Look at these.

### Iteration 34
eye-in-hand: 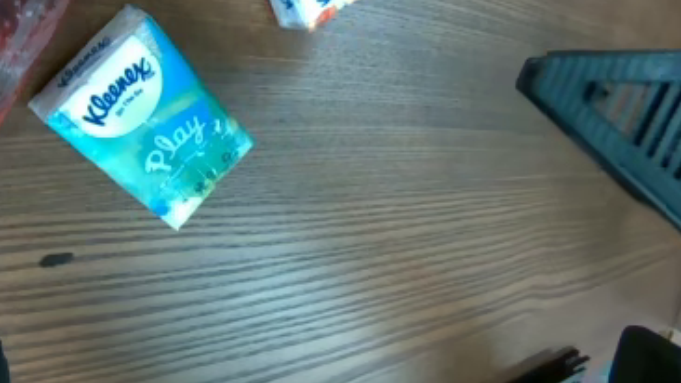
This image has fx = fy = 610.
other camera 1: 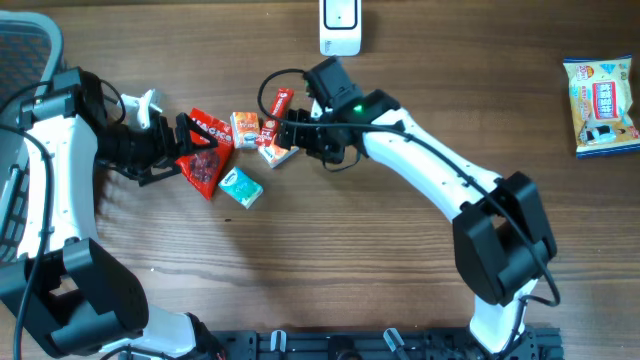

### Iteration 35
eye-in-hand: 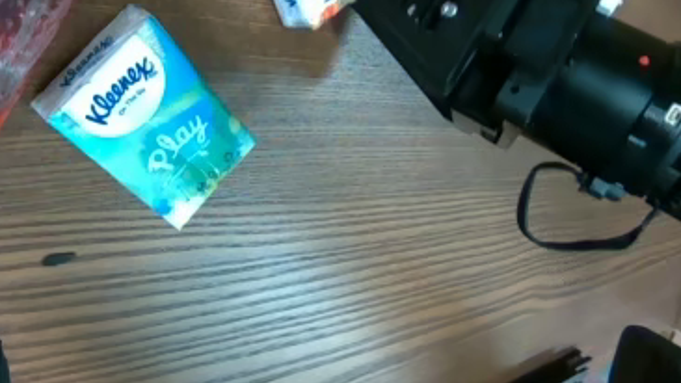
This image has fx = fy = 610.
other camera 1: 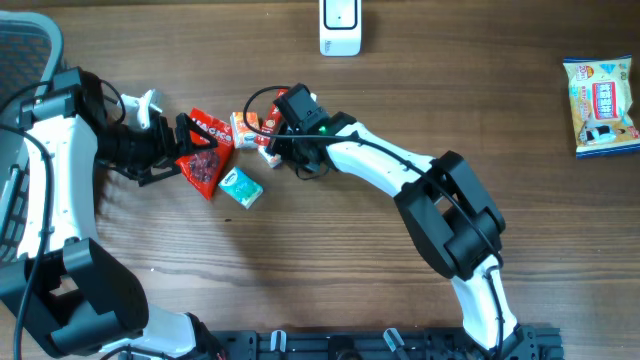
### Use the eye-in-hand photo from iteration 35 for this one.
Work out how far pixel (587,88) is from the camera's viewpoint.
21.1 cm

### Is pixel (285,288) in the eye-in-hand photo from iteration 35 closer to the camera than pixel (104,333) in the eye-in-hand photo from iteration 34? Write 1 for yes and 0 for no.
0

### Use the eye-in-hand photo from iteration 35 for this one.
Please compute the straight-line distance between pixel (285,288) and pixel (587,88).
20.0 cm

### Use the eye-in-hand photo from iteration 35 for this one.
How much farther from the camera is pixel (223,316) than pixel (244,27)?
6.3 cm

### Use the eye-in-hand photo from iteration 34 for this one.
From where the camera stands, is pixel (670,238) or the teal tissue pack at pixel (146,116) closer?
the teal tissue pack at pixel (146,116)

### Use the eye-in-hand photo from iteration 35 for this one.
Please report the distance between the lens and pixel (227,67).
26.2 cm

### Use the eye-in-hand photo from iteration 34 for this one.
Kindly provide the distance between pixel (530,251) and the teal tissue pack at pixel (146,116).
41.4 cm

